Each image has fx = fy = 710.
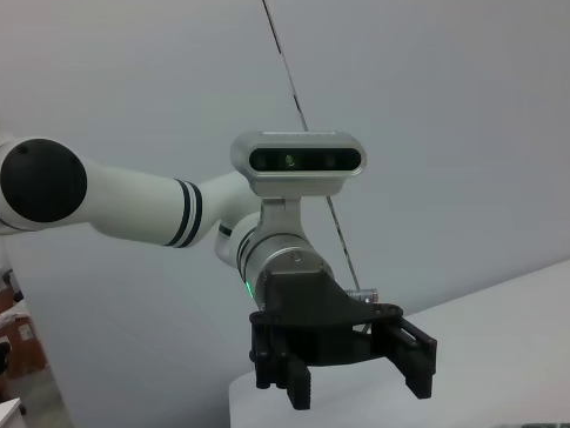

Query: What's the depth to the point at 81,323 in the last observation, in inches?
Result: roughly 36.3 in
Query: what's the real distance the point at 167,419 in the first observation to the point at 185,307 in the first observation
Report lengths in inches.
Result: roughly 5.9 in
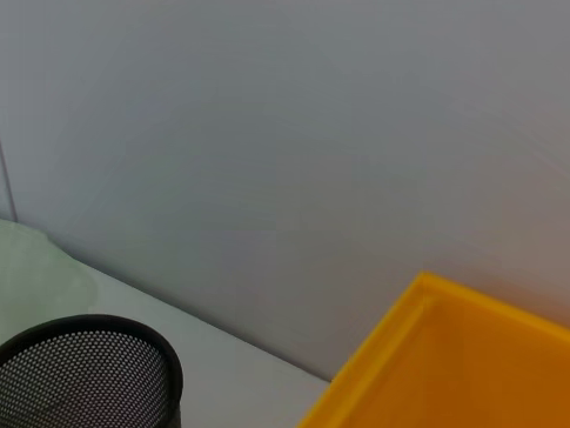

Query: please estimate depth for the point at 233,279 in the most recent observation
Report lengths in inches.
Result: roughly 17.4 in
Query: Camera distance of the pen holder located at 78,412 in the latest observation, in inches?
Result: roughly 13.0 in
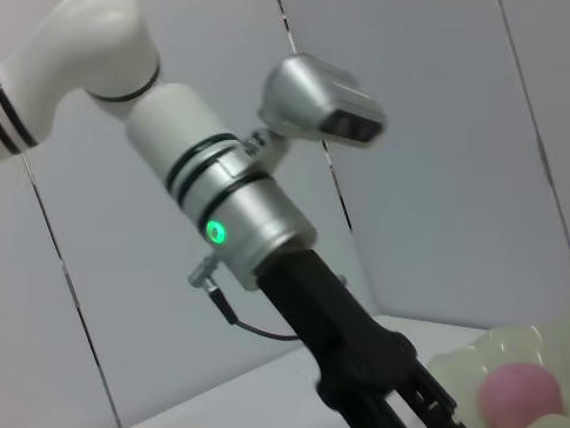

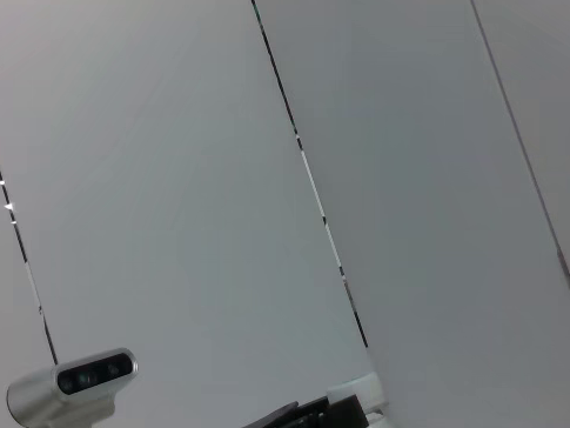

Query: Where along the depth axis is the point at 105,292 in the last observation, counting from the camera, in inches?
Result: roughly 35.7 in
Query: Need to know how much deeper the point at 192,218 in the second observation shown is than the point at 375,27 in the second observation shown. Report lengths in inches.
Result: roughly 4.7 in
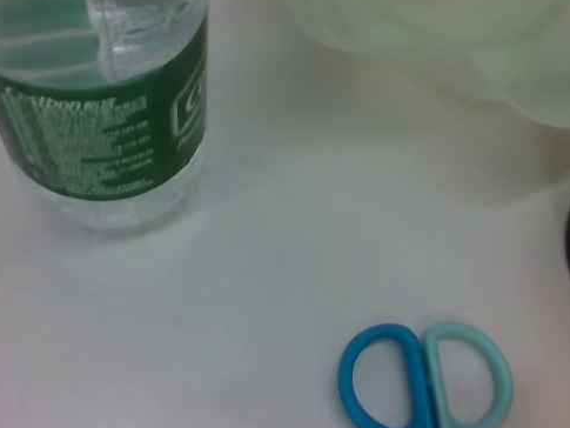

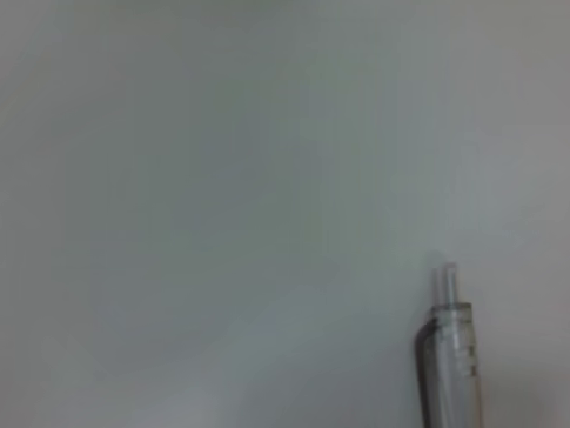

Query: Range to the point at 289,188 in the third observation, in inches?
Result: roughly 40.8 in
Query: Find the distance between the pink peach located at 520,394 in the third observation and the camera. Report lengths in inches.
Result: roughly 21.8 in
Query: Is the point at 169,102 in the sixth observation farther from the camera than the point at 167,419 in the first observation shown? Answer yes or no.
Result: no
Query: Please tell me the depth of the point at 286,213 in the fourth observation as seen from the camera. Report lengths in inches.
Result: roughly 40.0 in
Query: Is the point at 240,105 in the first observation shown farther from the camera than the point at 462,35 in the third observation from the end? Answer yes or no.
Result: yes
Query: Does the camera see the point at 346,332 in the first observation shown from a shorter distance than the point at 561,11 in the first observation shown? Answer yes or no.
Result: yes
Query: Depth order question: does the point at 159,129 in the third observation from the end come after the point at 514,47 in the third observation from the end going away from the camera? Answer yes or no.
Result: yes
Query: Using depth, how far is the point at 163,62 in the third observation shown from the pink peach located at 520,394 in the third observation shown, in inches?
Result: roughly 25.2 in
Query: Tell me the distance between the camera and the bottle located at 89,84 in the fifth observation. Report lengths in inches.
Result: roughly 6.0 in
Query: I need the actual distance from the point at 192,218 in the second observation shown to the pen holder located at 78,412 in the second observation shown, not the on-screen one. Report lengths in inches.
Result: roughly 5.7 in
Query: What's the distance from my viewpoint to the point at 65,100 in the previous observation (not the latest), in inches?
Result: roughly 6.1 in
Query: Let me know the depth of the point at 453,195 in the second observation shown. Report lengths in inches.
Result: roughly 13.3 in
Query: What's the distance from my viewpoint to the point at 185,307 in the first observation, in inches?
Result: roughly 36.6 in
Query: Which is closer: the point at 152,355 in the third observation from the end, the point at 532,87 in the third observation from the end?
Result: the point at 532,87 in the third observation from the end
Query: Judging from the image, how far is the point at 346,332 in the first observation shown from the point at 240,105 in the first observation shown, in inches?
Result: roughly 20.0 in
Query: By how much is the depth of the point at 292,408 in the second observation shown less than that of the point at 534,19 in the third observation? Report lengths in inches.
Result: 9.8 in
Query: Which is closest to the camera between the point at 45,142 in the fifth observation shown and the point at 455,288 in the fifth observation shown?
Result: the point at 45,142 in the fifth observation shown
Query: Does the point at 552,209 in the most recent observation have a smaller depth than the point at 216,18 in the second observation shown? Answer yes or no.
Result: yes
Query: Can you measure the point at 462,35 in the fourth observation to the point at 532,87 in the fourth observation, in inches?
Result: roughly 3.9 in
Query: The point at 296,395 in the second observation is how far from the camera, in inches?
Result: roughly 16.3 in
